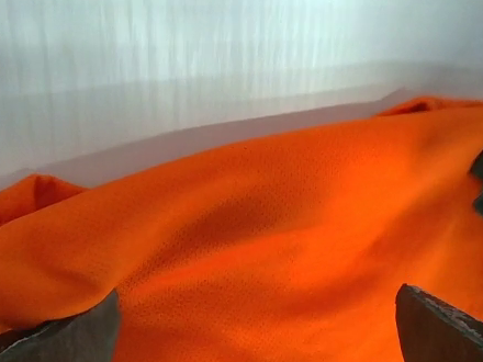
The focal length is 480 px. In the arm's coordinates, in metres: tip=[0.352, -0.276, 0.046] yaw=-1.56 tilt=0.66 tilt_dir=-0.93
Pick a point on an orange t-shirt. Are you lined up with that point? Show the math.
Orange t-shirt: pixel (251, 300)
Where the gripper would land, going straight down: (234, 284)
Error right in the picture ≈ 0.007 m
Error up in the picture ≈ -0.010 m
Picture right, in the arm's axes = (cos(yaw), sin(yaw)) = (cos(-1.56), sin(-1.56)) = (0.011, -1.000)
Picture up, in the arm's axes = (-sin(yaw), cos(yaw)) = (1.000, 0.011)
Move = error right * picture right + error up * picture up = 0.007 * (0.011, -1.000) + (-0.010) * (1.000, 0.011) = (-0.010, -0.007) m
Goal = tip + move = (0.352, -0.276) + (-0.010, -0.007) = (0.342, -0.283) m
Length of the move = sqrt((-0.010)^2 + (-0.007)^2) = 0.012 m
Lined up (within 0.02 m)? 0.012 < 0.02, so yes
